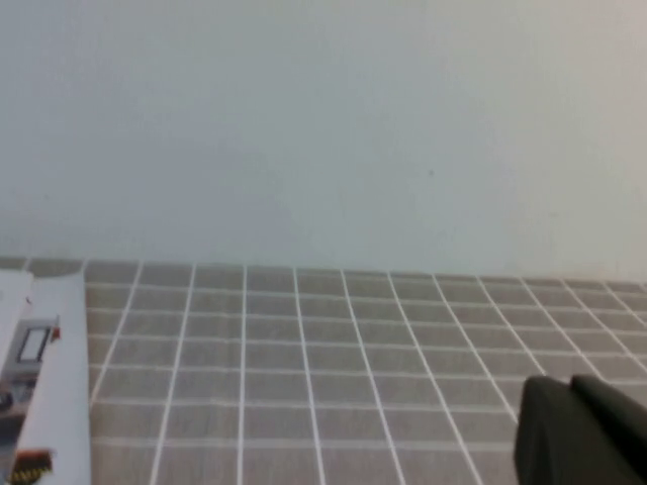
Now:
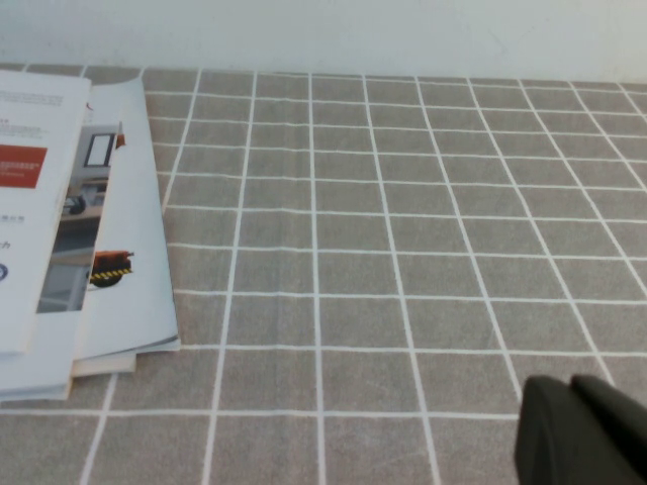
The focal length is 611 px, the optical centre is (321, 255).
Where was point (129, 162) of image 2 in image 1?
[62, 356]
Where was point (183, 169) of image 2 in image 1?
[115, 361]
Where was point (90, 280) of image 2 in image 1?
[8, 480]
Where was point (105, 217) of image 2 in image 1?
[31, 415]
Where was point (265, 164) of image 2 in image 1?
[197, 354]
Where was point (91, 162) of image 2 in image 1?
[24, 356]
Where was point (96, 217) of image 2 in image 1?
[22, 415]
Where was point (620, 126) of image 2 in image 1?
[524, 318]
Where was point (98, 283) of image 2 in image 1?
[16, 482]
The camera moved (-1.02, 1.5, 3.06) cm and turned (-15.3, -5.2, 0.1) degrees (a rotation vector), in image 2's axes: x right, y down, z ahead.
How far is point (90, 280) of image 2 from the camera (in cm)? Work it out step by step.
In image 1: (8, 480)
Lens distortion: small
Without the rotation = (8, 480) rotated by (15.3, 5.2, -0.1) degrees = (91, 303)
Disparity in y = 303 - 280 = 23 px
Pixels from centre = 303 - 255 = 48 px
Depth = (focal length × move down - pixels from centre × move ahead) / disparity = (611 × 1.5 - 48 × 3.06) / 23 = (916.5 - 146.88) / 23 = 769.62 / 23 = 33.5 cm
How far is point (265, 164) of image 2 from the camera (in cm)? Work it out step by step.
In image 1: (197, 354)
Lens distortion: small
Without the rotation = (197, 354) rotated by (15.3, 5.2, -0.1) degrees = (255, 190)
Disparity in y = 190 - 164 = 26 px
Pixels from centre = 190 - 255 = -65 px
Depth = (focal length × move down - pixels from centre × move ahead) / disparity = (611 × 1.5 - (-65) × 3.06) / 26 = (916.5 - (-198.9)) / 26 = 1115.4 / 26 = 42.9 cm
